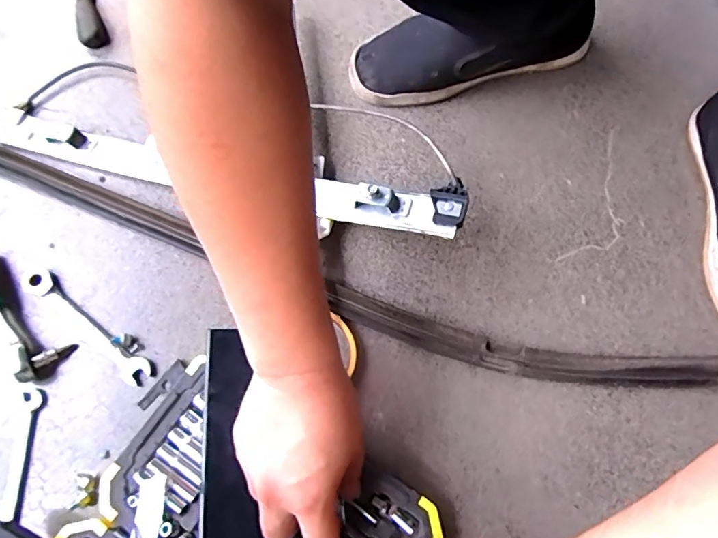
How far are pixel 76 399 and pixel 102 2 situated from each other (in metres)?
0.500

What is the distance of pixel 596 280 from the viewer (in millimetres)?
490

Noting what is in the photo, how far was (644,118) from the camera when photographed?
1.807ft

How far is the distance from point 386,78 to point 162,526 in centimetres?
47.1

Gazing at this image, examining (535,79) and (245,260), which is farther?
(535,79)

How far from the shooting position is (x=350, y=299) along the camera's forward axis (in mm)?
481

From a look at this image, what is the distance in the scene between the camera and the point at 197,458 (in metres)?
0.422

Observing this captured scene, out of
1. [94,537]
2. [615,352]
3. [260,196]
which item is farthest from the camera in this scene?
[615,352]

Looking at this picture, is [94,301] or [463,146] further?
[463,146]

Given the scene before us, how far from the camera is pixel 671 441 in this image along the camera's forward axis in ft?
1.440

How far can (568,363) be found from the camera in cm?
45.0

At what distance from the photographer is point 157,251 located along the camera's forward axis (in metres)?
0.515

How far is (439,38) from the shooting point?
1.720ft

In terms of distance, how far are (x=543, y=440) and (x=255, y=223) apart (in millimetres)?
329

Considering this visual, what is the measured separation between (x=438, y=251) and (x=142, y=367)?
308 mm

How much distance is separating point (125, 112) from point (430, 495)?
0.522 metres

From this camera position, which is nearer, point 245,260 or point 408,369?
point 245,260

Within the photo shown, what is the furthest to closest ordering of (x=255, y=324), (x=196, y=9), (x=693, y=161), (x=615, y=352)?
(x=693, y=161), (x=615, y=352), (x=255, y=324), (x=196, y=9)

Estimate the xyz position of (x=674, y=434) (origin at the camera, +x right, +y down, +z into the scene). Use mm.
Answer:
(278, 146, 440)

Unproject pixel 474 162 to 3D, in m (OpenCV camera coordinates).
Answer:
(0.130, -0.119, 0.542)

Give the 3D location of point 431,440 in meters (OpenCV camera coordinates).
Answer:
(0.065, 0.153, 0.448)

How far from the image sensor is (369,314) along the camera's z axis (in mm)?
478

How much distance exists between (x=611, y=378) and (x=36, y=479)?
0.513m
